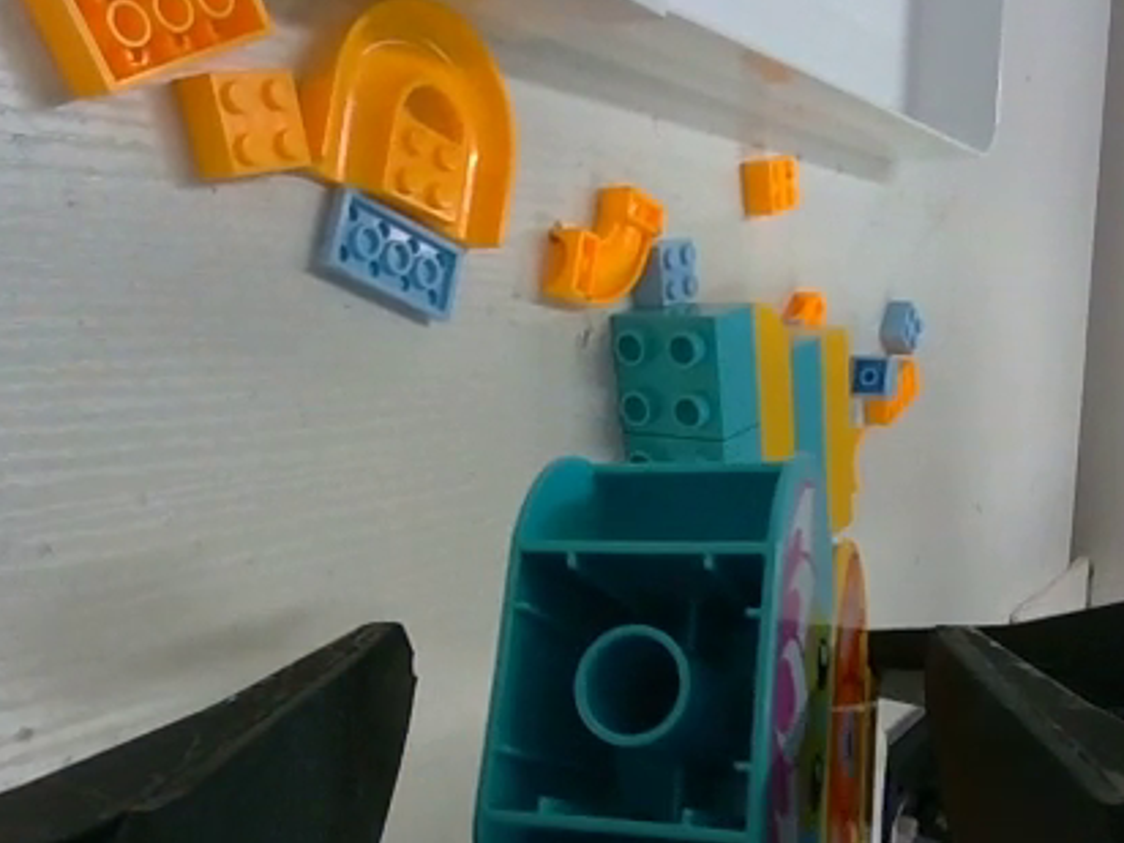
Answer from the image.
Ignore everything else; how wide is the light blue plate at (391, 257)?
1) 79mm
2) 48mm
3) 29mm
4) 18mm
Answer:
4
Could you figure out which of the orange arch at (424, 113) and the teal rounded brick at (645, 713) is farther away?
1) the orange arch
2) the teal rounded brick
Answer:
1
What depth would a depth sensor at the camera report for the light blue plate at (391, 257)?
1) 65mm
2) 210mm
3) 96mm
4) 142mm
Answer:
2
Distance from the teal rounded brick at (645, 713) to the orange arch at (424, 113)?
1) 71mm
2) 141mm
3) 18mm
4) 36mm
Answer:
2
